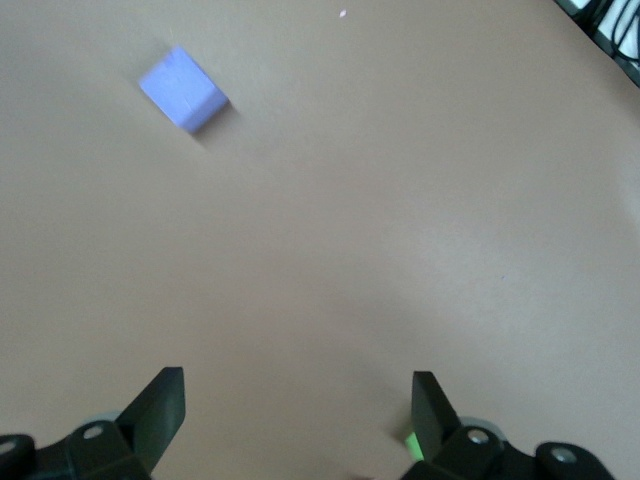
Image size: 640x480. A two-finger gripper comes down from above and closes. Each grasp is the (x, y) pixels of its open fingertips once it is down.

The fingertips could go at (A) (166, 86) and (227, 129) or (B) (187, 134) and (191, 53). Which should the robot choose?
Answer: B

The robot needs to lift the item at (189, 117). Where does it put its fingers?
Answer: [[161, 118], [212, 68]]

